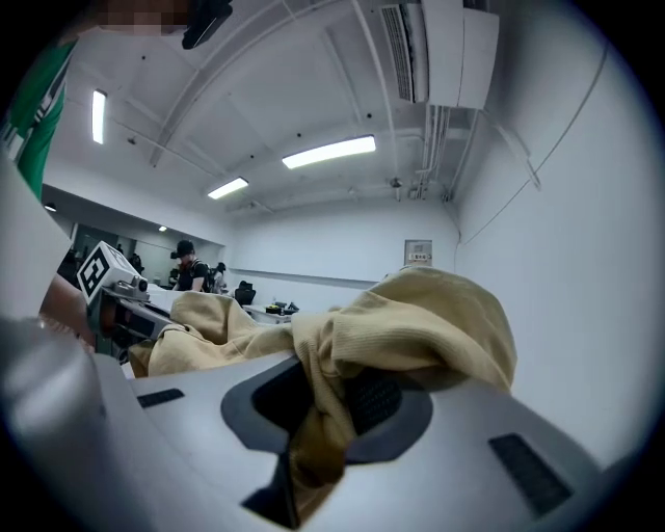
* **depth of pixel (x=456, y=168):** 176.8 cm
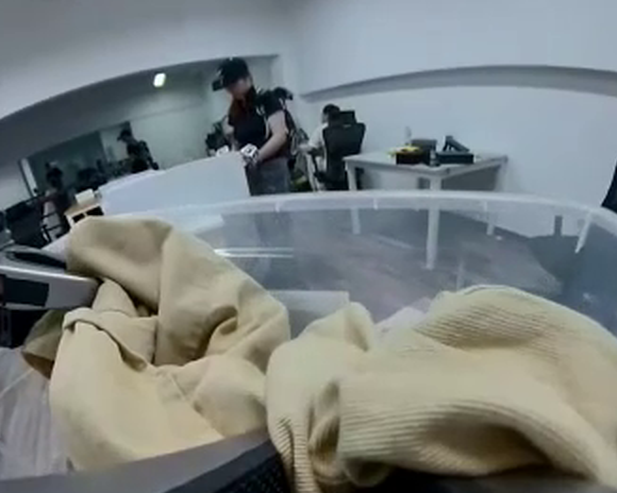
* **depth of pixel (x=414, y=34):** 228.1 cm
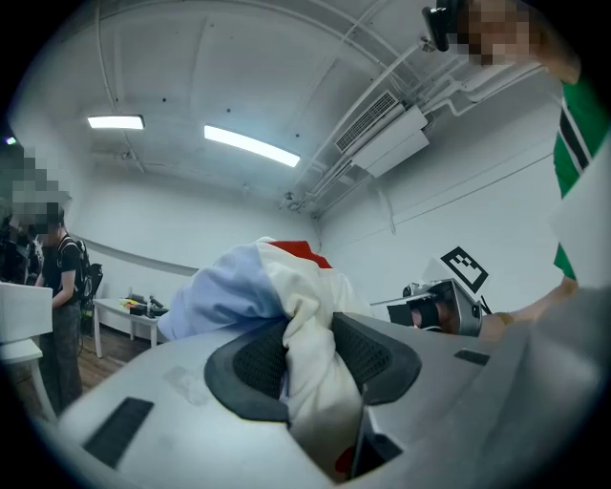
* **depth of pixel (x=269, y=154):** 156.5 cm
